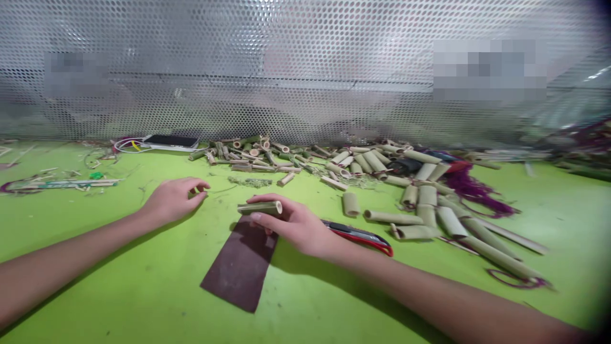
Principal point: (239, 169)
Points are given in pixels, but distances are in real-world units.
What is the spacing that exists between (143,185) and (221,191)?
0.194 m

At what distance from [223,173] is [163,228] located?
0.739ft

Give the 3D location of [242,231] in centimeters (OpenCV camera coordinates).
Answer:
(0.5, 14.6, 27.0)

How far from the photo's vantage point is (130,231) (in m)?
0.231

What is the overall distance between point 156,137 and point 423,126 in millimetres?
1098

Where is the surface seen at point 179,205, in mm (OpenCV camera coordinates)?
(-104, 82, 263)

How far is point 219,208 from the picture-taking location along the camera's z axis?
318mm

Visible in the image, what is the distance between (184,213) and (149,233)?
6.3 cm

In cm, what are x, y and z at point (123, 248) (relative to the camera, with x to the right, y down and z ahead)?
(-17.3, 15.6, 22.6)

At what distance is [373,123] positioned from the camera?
67.0cm

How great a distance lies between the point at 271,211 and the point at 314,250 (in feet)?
0.249

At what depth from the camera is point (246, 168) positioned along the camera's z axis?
17.18 inches

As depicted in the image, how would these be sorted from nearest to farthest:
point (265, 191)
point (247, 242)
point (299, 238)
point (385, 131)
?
point (299, 238) < point (247, 242) < point (265, 191) < point (385, 131)

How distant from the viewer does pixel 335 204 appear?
0.339m

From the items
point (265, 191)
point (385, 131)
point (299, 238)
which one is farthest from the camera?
point (385, 131)

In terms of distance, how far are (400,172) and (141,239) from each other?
61.1 centimetres

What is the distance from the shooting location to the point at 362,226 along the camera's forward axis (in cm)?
29.2

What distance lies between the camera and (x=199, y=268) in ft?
0.709

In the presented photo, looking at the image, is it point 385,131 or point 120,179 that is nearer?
point 120,179

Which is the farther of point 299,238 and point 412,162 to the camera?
point 412,162

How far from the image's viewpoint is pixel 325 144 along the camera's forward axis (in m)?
0.622

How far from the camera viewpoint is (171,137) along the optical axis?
548mm

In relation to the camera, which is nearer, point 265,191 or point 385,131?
point 265,191
